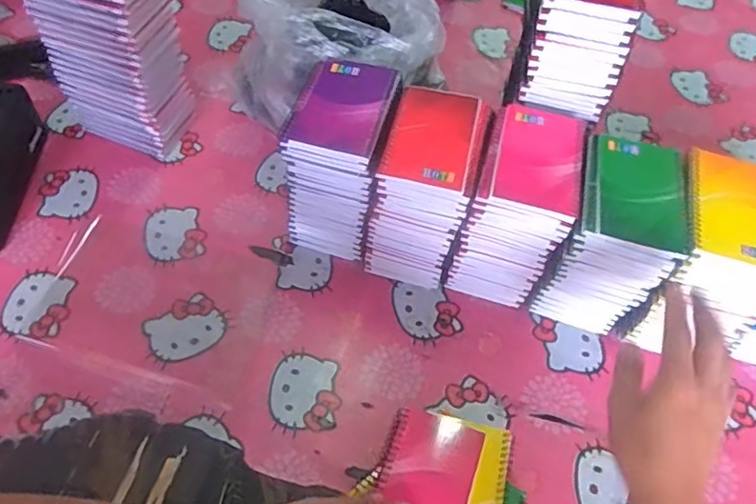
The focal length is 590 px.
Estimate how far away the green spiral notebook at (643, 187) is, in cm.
56.2
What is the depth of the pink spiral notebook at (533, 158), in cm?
58.2
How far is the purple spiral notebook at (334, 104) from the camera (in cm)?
60.2
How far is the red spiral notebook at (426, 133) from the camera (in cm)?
58.8
